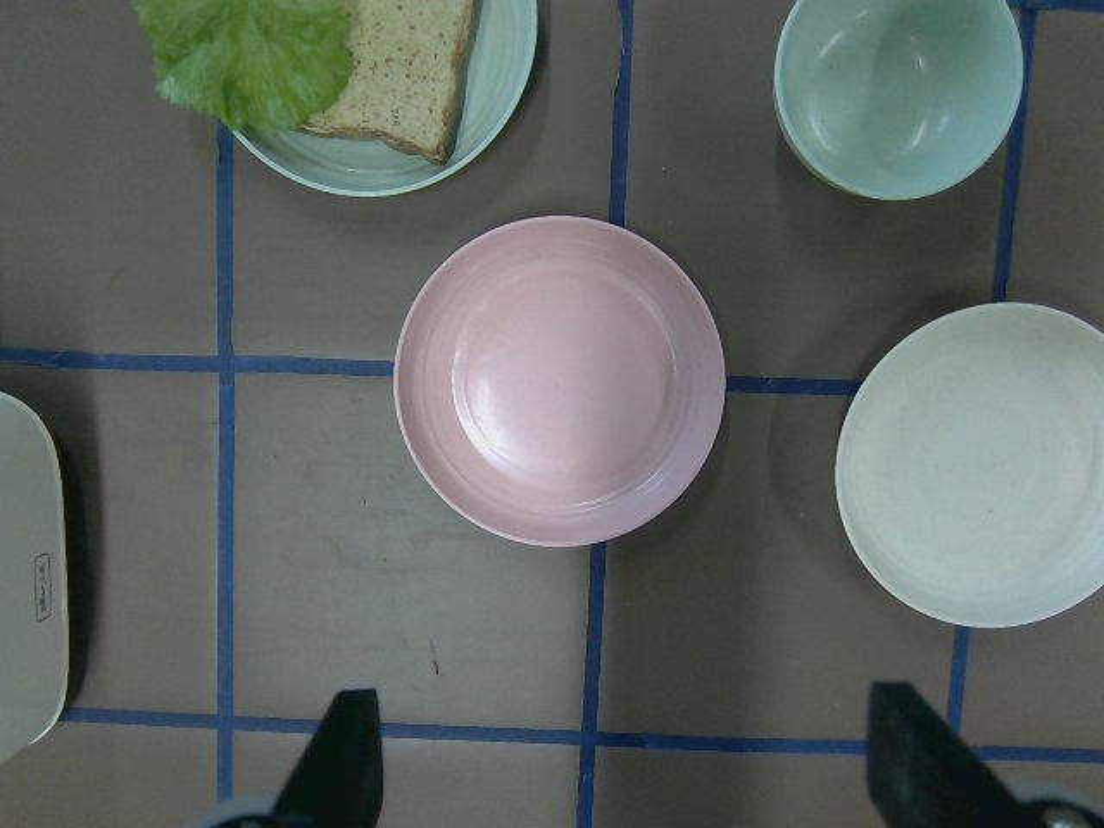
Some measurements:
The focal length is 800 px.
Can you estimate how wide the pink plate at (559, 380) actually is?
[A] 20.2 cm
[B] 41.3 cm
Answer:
[A]
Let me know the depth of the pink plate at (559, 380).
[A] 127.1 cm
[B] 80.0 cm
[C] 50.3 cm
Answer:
[C]
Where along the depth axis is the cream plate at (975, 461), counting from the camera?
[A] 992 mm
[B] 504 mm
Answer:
[B]
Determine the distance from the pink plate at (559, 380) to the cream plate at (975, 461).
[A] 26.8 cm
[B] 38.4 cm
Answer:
[A]
